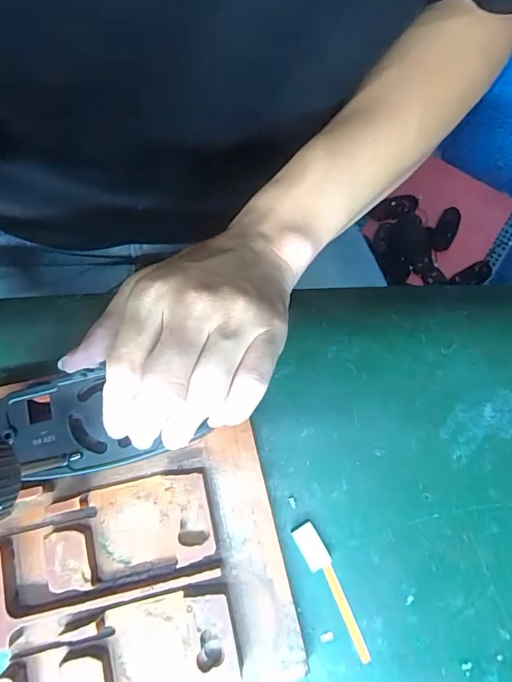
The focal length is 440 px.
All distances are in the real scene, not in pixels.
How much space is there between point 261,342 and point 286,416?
0.066 meters

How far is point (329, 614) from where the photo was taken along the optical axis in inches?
8.78

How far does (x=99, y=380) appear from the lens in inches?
8.85

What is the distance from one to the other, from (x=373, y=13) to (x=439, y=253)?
879 mm

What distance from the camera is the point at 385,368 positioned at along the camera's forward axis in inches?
9.95

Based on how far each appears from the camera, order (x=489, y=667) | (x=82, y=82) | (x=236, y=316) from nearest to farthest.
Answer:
(x=236, y=316), (x=489, y=667), (x=82, y=82)

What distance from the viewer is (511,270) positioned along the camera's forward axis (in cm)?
100.4

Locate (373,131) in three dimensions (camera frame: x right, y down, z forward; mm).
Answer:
(67, -120, 252)

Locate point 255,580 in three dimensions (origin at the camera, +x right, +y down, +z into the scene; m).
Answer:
(0.000, 0.117, 0.215)

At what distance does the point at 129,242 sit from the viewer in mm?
405

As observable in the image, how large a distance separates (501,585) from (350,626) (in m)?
0.081

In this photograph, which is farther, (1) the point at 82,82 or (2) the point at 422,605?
(1) the point at 82,82

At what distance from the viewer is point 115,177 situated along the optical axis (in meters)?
0.365

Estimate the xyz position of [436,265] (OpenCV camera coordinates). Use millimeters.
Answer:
(415, -172, 1014)

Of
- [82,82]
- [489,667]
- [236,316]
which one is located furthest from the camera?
[82,82]

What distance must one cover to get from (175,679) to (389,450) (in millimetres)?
151

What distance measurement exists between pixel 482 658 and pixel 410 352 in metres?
0.156

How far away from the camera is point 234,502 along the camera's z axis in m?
0.225

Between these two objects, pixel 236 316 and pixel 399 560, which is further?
pixel 399 560

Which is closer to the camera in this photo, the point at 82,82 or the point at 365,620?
the point at 365,620

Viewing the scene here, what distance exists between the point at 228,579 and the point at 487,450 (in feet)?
0.501

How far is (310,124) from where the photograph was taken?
0.302 meters

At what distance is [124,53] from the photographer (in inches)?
9.45
